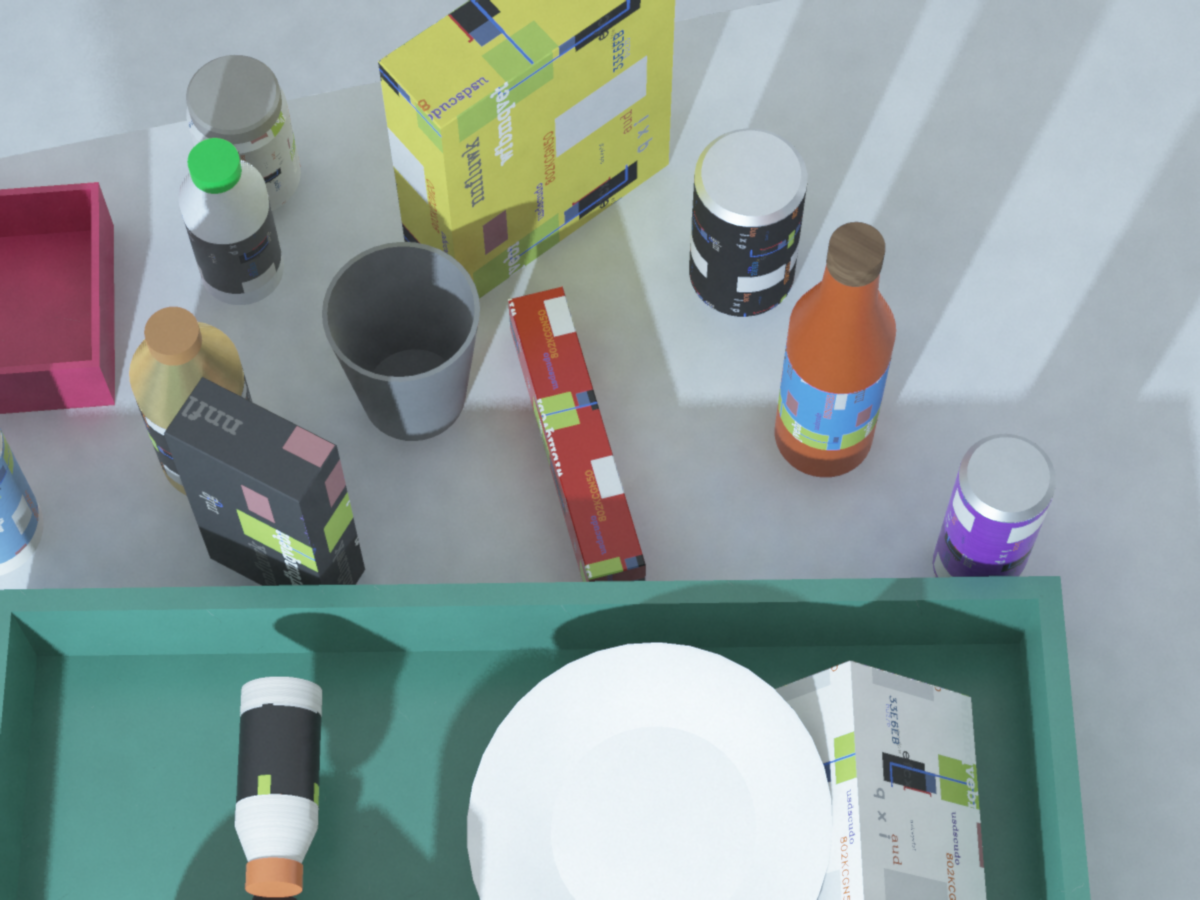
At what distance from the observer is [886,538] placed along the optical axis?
1.532 m

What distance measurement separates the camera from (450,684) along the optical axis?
1491 mm

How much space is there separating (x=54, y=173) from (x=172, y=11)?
1.068 meters

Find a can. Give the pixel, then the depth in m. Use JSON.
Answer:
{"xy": [995, 509], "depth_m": 1.393}

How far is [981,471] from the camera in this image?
1.403 meters

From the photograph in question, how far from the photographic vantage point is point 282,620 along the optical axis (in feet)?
4.762

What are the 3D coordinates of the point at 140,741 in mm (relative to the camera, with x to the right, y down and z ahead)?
(-264, 167, 1477)

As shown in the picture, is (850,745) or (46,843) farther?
(46,843)

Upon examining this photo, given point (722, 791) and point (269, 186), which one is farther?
point (269, 186)

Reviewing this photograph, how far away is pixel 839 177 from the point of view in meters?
1.635

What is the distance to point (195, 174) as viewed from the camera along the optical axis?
58.55 inches

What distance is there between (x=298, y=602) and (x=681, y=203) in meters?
0.379

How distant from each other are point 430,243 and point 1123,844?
1.769ft

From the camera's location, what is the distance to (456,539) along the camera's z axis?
60.33 inches

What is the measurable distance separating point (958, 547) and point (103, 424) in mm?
522

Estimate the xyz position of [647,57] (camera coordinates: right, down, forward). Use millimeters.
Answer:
(28, -230, 1504)

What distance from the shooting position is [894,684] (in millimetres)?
1396

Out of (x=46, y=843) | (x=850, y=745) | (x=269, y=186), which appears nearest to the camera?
(x=850, y=745)
